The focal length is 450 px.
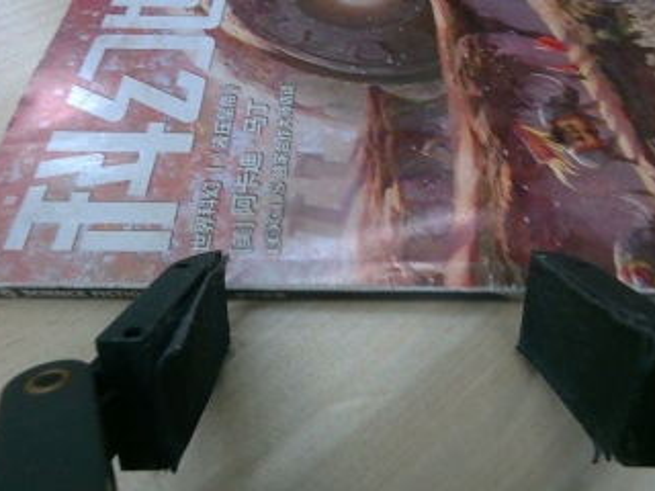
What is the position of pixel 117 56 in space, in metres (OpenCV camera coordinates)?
(-0.069, -0.062, 0.147)

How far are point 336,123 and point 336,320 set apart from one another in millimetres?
58

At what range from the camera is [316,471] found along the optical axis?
0.092m

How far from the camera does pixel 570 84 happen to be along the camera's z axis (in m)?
0.137

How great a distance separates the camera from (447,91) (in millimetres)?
136

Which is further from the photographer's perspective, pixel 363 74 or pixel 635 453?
pixel 363 74

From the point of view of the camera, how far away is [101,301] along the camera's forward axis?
0.365ft

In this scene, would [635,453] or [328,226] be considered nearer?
[635,453]

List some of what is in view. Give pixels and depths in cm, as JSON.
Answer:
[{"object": "magazine", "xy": [369, 154], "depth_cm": 12.4}]

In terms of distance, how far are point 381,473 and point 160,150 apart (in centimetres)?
10.1

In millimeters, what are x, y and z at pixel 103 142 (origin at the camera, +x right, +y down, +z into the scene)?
(-65, -30, 130)

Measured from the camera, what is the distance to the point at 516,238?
110mm

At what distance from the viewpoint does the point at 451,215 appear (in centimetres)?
11.4

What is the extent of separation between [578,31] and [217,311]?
15.2 centimetres

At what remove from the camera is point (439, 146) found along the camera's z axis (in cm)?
12.5

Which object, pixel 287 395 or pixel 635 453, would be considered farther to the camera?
pixel 287 395

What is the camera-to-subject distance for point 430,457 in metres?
0.093

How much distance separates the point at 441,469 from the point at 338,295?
44 mm
